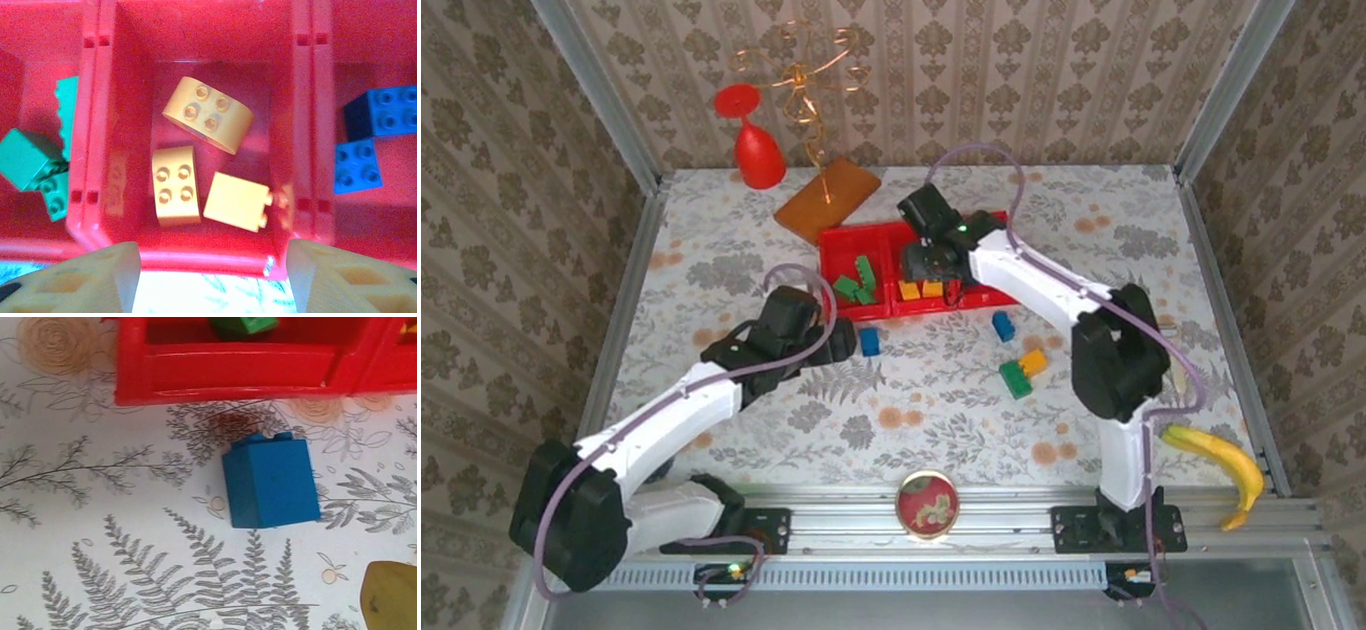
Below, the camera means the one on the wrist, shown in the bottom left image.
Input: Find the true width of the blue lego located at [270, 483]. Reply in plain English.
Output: The blue lego located at [270, 483] is approximately 4.3cm in width.
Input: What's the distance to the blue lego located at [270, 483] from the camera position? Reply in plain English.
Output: As far as I can tell, the blue lego located at [270, 483] is 18.5cm from the camera.
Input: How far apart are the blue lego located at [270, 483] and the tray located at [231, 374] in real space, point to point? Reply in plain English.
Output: Measured in 3D, the distance from the blue lego located at [270, 483] to the tray located at [231, 374] is 5.3cm.
